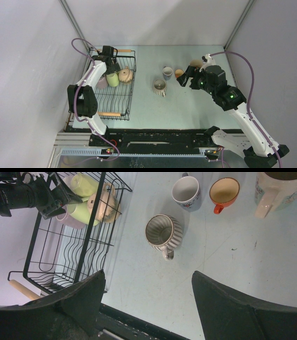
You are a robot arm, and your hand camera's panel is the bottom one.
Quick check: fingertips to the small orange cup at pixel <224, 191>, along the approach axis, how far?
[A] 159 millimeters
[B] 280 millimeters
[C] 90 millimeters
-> B
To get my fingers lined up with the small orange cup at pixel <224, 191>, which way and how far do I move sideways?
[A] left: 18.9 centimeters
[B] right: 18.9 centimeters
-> B
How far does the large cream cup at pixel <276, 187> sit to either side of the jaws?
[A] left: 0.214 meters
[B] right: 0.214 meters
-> B
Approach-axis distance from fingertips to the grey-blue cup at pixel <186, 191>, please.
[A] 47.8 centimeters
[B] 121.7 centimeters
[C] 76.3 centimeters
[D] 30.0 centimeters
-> D
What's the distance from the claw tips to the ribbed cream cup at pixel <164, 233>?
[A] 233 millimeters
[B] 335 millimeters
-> B
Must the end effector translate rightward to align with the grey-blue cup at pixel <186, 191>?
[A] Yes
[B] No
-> A
